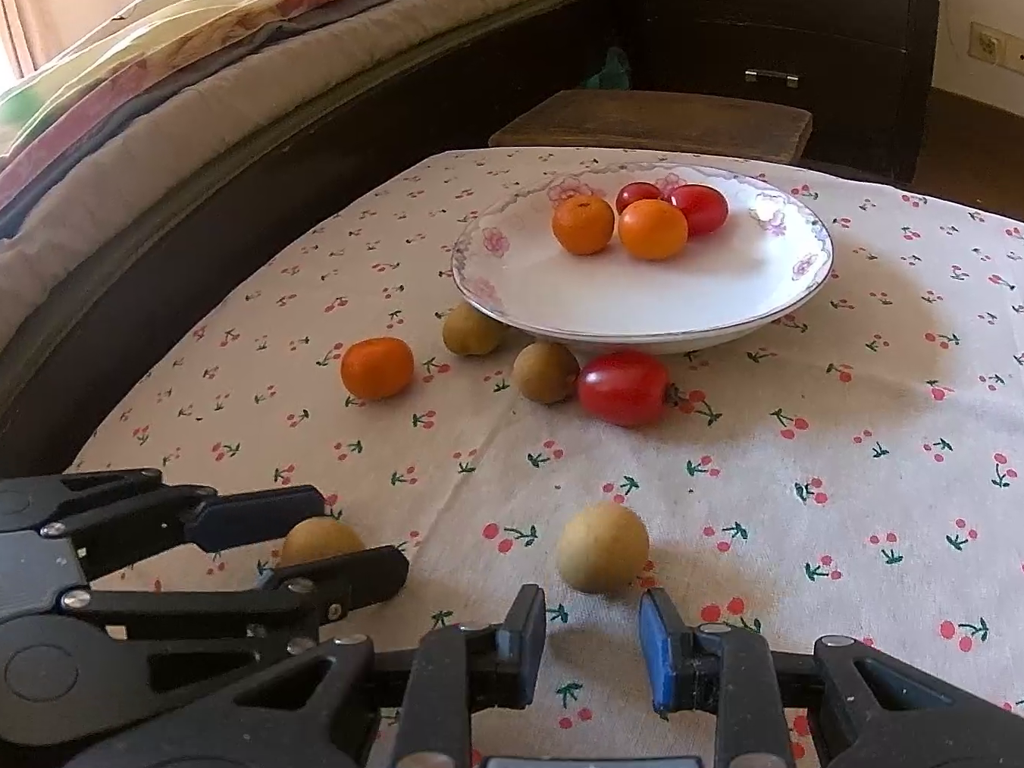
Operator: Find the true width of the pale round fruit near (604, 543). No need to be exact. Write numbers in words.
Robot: One inch.
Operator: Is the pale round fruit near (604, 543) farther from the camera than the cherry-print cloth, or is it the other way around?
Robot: The cherry-print cloth.
